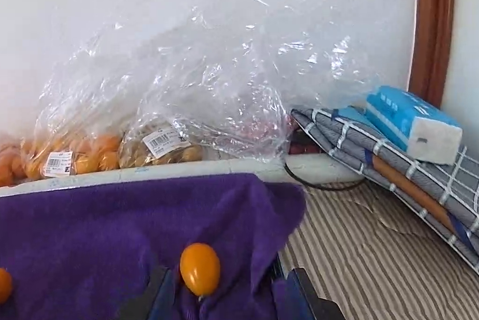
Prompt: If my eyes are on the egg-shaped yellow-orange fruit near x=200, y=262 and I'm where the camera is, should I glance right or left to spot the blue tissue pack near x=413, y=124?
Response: right

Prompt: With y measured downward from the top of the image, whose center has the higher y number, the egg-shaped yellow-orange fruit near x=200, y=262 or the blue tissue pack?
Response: the egg-shaped yellow-orange fruit

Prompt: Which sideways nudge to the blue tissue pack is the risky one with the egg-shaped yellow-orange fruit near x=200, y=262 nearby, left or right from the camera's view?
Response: left

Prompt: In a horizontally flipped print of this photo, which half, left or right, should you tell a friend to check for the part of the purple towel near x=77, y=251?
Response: right

